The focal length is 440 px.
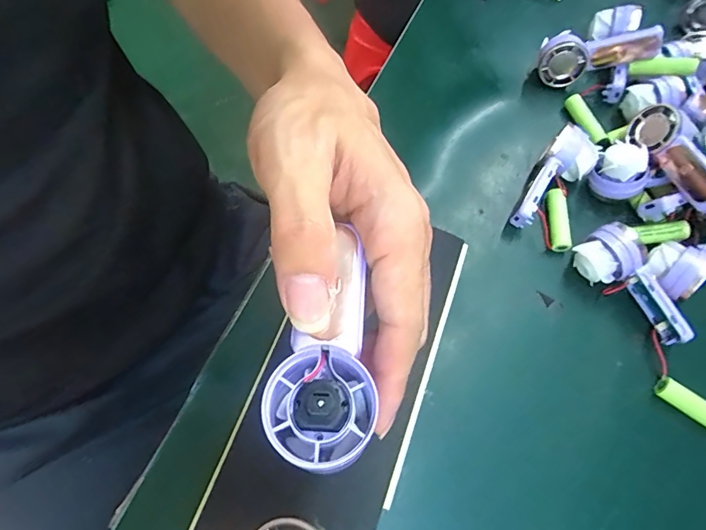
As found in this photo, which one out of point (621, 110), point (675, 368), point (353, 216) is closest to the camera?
point (353, 216)

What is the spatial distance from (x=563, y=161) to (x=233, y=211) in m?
0.337

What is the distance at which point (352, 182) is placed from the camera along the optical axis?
17.6cm

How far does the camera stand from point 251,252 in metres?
0.496

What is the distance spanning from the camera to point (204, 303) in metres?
0.461

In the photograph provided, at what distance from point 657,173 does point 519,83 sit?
155mm

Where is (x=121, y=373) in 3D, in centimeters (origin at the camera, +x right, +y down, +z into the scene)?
(-21.3, 10.0, 40.6)

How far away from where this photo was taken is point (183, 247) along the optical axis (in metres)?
0.437

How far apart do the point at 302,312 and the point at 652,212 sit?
30.2 centimetres

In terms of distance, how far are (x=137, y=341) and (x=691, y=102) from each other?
1.723 ft

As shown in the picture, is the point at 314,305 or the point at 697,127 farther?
the point at 697,127

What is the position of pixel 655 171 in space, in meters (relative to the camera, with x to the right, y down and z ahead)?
(0.238, -0.073, 0.347)

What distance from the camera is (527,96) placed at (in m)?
0.423

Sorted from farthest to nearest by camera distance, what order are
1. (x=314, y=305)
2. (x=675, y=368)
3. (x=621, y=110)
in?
1. (x=621, y=110)
2. (x=675, y=368)
3. (x=314, y=305)

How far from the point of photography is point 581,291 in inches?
13.12

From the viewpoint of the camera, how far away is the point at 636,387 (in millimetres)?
311

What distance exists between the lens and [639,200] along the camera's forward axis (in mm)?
351

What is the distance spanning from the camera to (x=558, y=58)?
1.337ft

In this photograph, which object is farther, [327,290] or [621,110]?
[621,110]

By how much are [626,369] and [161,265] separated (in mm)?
402

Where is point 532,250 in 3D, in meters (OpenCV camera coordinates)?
(0.145, -0.012, 0.356)

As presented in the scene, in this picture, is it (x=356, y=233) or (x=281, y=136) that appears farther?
(x=356, y=233)

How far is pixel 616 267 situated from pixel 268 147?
272 millimetres
